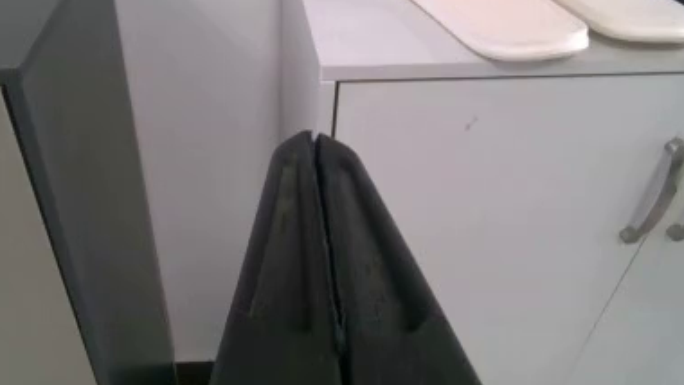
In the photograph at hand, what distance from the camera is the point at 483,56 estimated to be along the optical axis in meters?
0.415

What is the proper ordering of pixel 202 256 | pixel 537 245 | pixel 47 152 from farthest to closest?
pixel 202 256
pixel 537 245
pixel 47 152

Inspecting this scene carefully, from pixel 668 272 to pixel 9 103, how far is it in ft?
1.901

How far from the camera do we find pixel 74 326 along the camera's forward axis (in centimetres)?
45.7

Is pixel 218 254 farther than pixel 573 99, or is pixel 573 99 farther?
pixel 218 254

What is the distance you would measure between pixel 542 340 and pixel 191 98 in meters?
0.461

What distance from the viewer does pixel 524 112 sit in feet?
1.448

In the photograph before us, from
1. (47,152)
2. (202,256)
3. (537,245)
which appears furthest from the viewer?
(202,256)

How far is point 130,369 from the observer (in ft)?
1.992

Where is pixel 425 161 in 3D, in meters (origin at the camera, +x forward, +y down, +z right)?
(0.451, -0.024, 0.061)

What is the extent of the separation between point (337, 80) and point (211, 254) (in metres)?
0.480

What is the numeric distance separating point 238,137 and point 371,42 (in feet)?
1.076

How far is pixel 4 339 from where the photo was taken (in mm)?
450

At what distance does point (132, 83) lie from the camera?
643 mm

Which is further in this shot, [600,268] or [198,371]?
[198,371]

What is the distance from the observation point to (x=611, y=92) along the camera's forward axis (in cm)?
44.4

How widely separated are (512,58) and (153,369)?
574 mm

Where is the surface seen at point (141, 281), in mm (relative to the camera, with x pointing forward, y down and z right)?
(676, 106, -237)

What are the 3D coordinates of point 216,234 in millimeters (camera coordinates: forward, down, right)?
(793, 58, -171)

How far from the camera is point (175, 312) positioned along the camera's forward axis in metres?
0.879

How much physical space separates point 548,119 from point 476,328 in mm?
241

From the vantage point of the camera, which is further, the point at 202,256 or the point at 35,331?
the point at 202,256

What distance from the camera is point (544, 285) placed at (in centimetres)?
56.8
